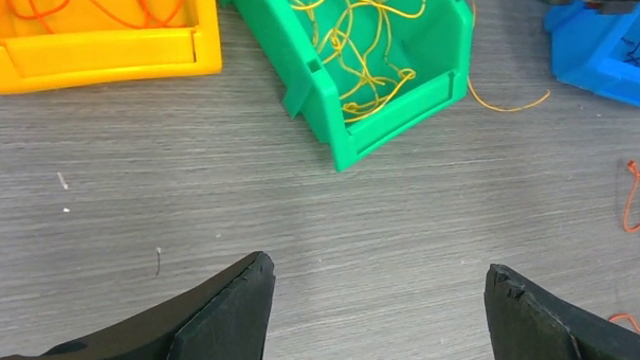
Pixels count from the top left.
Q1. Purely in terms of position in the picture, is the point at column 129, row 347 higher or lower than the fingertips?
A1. lower

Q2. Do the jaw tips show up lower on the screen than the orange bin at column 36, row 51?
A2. yes

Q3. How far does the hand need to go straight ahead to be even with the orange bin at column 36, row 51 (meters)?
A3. around 0.137 metres

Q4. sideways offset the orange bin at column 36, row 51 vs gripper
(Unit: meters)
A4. 0.180 metres left

